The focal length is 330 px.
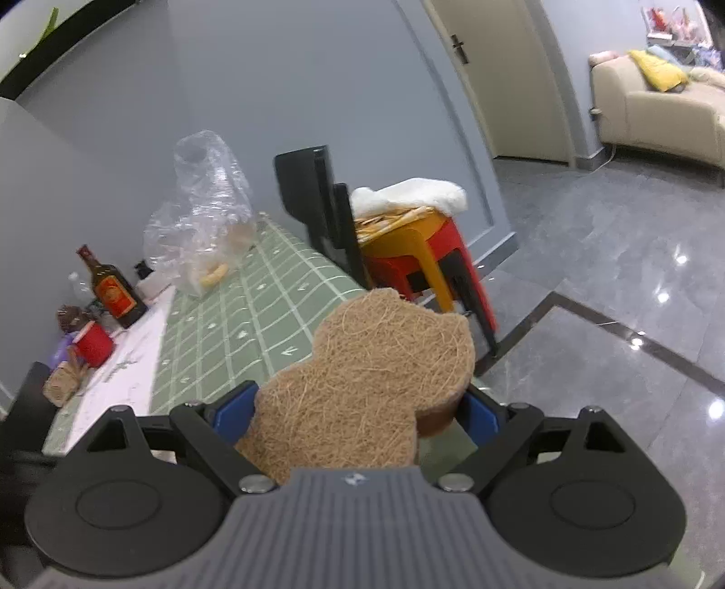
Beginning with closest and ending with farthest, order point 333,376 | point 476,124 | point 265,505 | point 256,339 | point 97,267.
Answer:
point 265,505
point 333,376
point 256,339
point 97,267
point 476,124

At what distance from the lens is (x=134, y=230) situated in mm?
828

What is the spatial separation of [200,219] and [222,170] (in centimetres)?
23.2

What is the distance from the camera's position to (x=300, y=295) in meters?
0.413

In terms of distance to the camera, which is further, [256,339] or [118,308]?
[118,308]

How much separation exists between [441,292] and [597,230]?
1044mm

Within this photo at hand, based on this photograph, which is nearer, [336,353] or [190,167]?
[336,353]

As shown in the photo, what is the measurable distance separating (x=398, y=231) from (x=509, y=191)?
4.934 feet

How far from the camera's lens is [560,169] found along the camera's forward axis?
1.859m

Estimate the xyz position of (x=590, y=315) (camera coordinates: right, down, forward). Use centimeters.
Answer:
(83.5, 4.3, 101.3)

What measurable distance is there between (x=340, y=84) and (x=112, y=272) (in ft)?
2.868

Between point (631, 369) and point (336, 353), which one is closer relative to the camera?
point (336, 353)

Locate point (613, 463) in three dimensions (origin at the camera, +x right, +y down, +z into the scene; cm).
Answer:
(5.7, 3.6, 5.3)

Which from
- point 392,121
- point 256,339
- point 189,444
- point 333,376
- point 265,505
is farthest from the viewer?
point 392,121

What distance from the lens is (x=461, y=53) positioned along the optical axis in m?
1.932

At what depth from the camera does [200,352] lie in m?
0.435

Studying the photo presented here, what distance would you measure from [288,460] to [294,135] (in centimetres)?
101.7

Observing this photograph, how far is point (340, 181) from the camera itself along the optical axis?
3.441 feet

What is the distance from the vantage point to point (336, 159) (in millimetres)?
1017

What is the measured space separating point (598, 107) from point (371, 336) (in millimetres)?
2380

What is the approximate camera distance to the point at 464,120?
44.77 inches

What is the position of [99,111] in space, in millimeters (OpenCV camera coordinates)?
(-749, -558, 644)

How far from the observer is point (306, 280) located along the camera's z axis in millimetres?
435
